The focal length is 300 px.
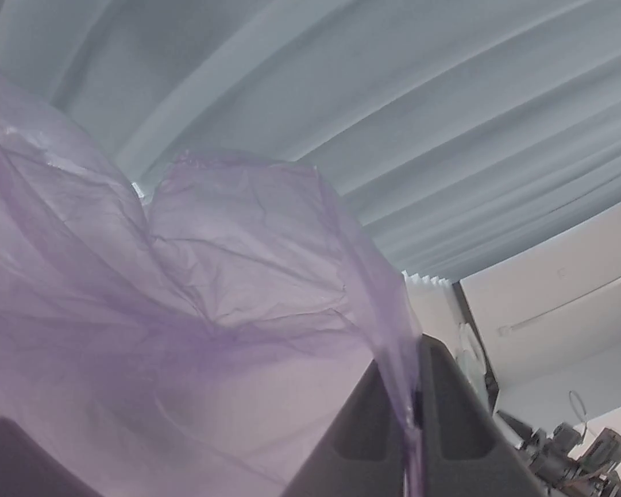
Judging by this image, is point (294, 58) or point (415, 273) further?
point (415, 273)

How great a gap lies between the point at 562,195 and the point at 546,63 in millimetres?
974

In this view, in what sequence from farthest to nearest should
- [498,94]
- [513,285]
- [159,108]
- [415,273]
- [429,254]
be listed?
[513,285] → [415,273] → [429,254] → [498,94] → [159,108]

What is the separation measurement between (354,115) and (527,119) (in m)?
0.445

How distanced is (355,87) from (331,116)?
5.5 cm

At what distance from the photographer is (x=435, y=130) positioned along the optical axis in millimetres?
471

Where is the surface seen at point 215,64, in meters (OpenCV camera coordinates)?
(-0.114, -0.189, 0.291)

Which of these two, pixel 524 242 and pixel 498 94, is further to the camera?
pixel 524 242

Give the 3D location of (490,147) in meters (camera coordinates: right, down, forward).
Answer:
(0.407, -0.227, 0.572)

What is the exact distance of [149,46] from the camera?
0.274 m

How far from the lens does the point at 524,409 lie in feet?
5.013

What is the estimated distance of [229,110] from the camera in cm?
43.2

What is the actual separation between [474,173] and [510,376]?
2196mm

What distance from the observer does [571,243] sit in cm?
171.2

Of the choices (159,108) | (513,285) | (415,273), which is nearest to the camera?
(159,108)

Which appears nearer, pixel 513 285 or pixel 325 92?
pixel 325 92

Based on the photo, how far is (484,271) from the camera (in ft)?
6.997

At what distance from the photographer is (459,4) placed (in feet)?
0.847

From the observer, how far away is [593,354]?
159.5cm

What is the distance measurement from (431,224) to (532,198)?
457 millimetres

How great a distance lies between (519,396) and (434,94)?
7.471 ft

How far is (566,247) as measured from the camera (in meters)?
1.739

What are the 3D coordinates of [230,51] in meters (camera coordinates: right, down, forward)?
(-0.096, -0.197, 0.277)
